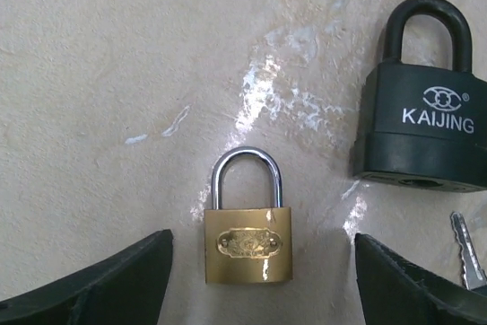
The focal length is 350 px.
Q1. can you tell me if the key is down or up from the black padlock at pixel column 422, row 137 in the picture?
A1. down

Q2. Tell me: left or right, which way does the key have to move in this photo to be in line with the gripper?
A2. left

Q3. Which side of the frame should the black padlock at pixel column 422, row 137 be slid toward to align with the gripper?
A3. left

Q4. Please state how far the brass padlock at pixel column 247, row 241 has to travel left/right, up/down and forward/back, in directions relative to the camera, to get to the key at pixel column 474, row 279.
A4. right 10.6 cm, down 2.2 cm, forward 2.0 cm

